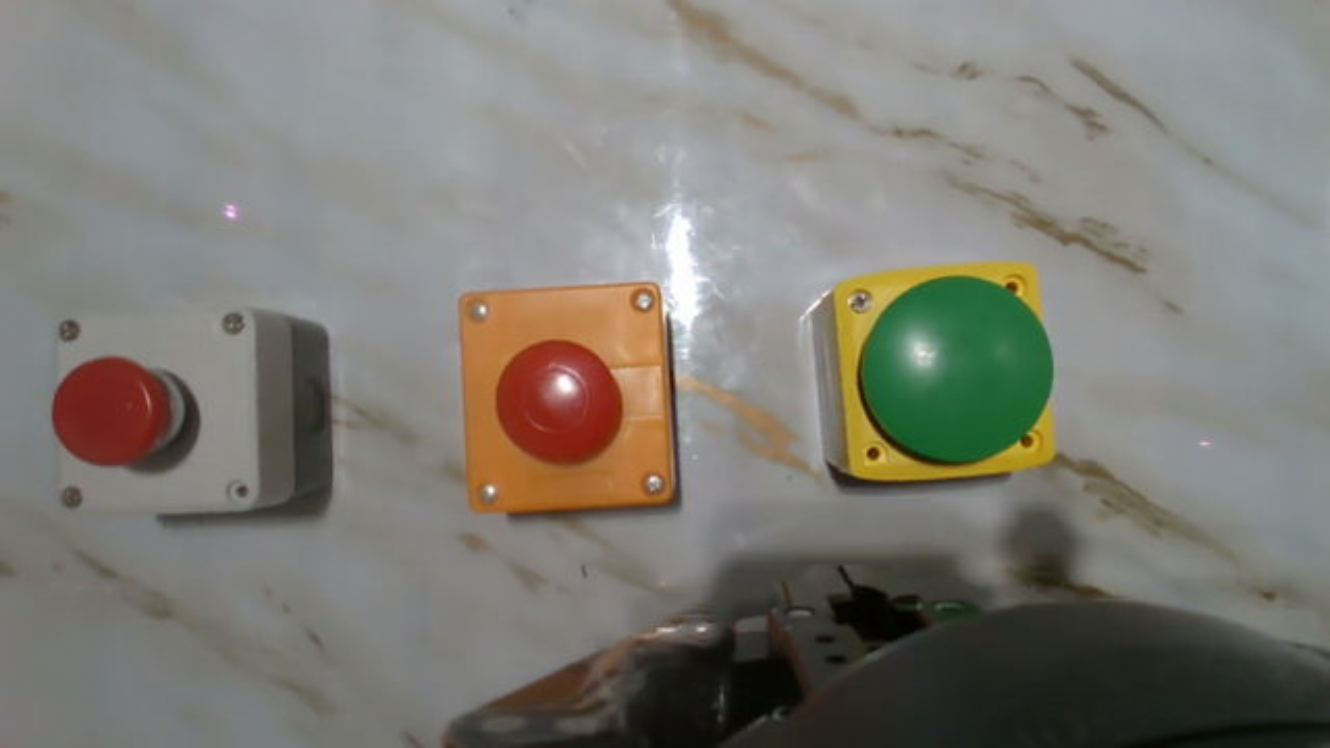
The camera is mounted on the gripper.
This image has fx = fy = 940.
Two boxes are each made to snugly fit one item, the red cap at (562,402) or the orange box at (607,318). Which box is made for the red cap at (562,402), the smaller box or the bigger box? Answer in JSON.
Answer:
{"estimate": "the smaller box"}
If the robot finishes with the red cap at (562,402) and moves on to the green cap at (959,354), is its sideways motion in the image to the right or left? Answer in JSON.
Answer:
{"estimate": "right"}
From the camera's view, which of the two is not the leftmost: the green cap at (959,354) or the red cap at (562,402)? Answer in JSON.
Answer:
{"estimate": "the green cap"}
